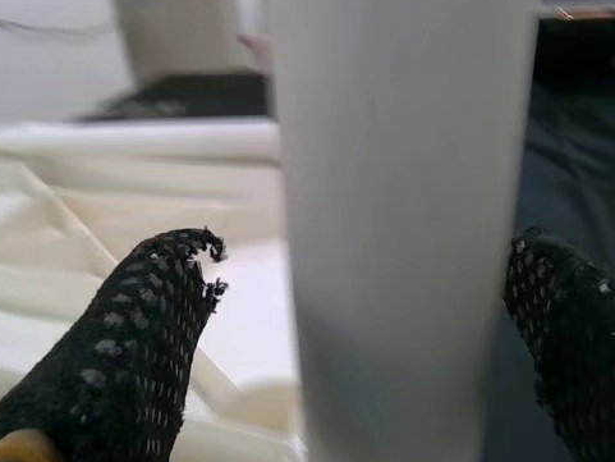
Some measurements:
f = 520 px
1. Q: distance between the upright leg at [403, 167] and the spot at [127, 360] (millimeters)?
44 millimeters
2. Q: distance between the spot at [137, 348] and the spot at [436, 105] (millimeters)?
50 millimeters
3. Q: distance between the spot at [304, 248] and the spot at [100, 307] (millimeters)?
30 millimeters
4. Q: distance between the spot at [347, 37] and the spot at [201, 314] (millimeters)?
55 millimeters
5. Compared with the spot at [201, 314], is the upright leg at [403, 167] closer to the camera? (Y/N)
Y
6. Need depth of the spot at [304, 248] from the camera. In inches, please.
3.1 inches
